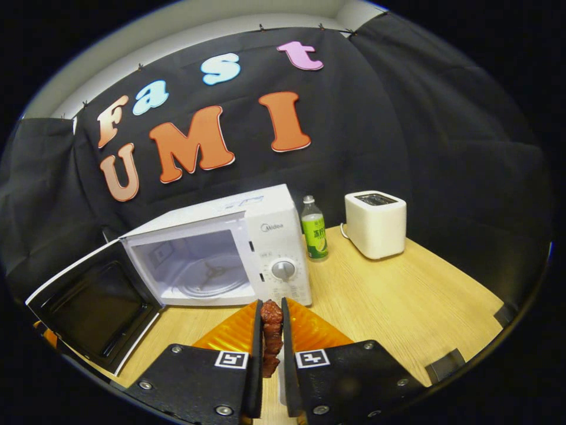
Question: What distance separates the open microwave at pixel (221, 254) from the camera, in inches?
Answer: 23.3

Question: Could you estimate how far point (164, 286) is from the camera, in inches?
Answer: 16.1

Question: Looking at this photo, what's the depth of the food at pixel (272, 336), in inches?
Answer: 3.5

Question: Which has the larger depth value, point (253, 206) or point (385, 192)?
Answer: point (385, 192)

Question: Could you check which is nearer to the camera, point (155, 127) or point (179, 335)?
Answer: point (179, 335)

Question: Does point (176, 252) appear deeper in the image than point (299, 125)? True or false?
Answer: false

